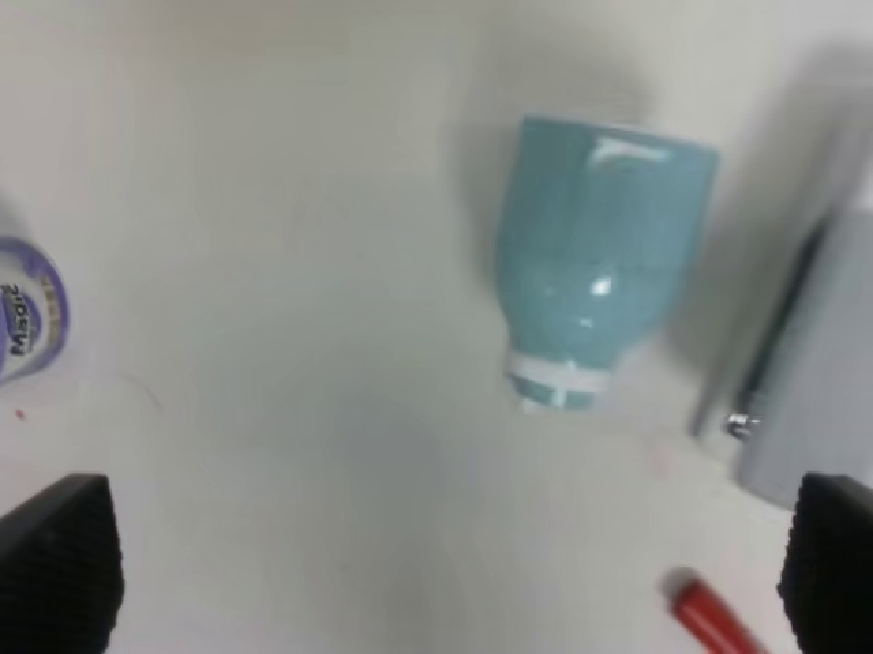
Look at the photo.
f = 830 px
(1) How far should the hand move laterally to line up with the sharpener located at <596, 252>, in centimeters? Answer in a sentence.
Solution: The side offset from the fingertips to the sharpener located at <596, 252> works out to 4.3 cm right.
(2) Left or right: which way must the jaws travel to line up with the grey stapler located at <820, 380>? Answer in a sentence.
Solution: The grey stapler located at <820, 380> is positioned to the gripper's right.
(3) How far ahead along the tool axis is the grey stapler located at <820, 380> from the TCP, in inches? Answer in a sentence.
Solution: Moving straight along its axis, the tool tip reaches the level of the grey stapler located at <820, 380> after 4.0 in.
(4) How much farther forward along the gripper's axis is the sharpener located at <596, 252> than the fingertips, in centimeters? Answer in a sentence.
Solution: Moving straight along its axis, the tool tip reaches the level of the sharpener located at <596, 252> after 11.1 cm.
